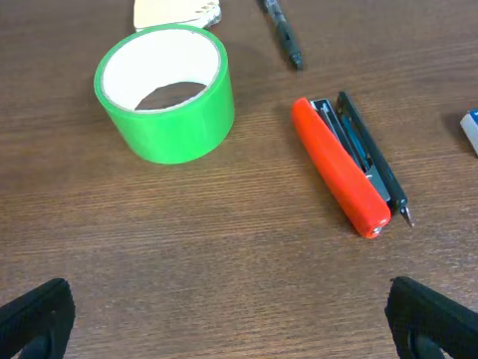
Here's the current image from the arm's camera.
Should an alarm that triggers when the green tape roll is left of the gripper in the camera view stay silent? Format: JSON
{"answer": "no"}
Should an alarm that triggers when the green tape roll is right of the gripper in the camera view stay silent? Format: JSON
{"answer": "yes"}
